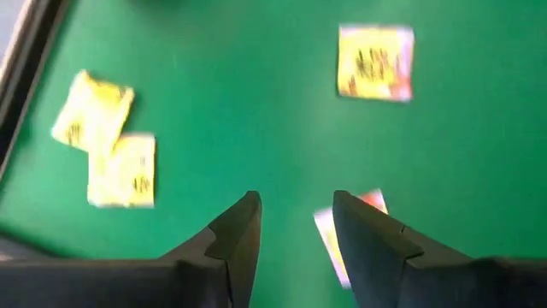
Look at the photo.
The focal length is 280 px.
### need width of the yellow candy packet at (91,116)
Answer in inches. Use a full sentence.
To fit around the yellow candy packet at (91,116), the fingers should spread 2.8 in.

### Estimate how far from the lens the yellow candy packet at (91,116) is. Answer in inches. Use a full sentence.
From the lens, the yellow candy packet at (91,116) is about 12.5 in away.

